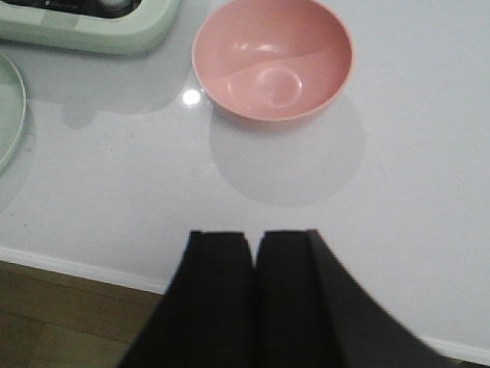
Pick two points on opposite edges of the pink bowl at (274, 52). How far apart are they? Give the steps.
Physical size: about 13.2 cm
Edges: (192, 55), (353, 55)
Size in pixels = 353 - 192 = 161 px
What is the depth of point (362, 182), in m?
0.427
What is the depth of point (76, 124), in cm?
45.9
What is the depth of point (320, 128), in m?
0.453
